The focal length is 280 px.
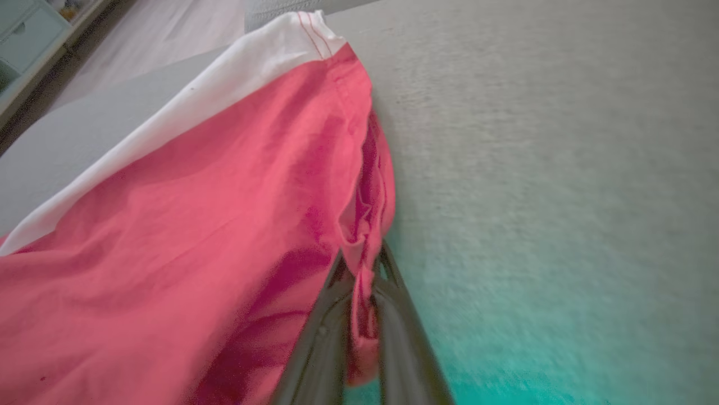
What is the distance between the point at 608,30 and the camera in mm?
132

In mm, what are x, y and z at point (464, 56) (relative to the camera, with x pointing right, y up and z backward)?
(57, 93, -150)

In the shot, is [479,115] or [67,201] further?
[67,201]

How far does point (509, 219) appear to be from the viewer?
4.09 inches

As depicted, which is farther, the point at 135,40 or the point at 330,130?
the point at 135,40

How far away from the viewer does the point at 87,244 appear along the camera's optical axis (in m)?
0.169

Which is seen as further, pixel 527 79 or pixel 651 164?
pixel 527 79

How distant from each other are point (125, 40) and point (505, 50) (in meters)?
2.355

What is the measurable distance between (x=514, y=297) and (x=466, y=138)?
0.233 feet

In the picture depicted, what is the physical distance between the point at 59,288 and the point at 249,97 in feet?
0.536

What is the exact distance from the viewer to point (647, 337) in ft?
0.258

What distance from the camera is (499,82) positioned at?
134mm

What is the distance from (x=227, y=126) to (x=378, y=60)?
0.351 ft

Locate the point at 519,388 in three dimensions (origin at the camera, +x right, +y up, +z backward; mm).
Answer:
(48, -49, -82)

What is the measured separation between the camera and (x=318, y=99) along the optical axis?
0.546 ft

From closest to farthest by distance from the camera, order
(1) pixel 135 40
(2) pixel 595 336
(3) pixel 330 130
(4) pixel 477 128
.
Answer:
(2) pixel 595 336
(4) pixel 477 128
(3) pixel 330 130
(1) pixel 135 40

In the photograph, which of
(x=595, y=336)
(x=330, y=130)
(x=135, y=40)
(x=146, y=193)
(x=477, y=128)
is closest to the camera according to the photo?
(x=595, y=336)

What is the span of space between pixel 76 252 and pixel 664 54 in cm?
33.4

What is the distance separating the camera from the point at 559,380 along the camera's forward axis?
3.17 inches

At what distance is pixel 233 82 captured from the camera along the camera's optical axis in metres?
0.190

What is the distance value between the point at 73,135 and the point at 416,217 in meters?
0.395

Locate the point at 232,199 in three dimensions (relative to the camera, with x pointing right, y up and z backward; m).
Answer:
(-0.071, 0.015, -0.154)

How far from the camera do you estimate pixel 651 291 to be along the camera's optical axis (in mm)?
83
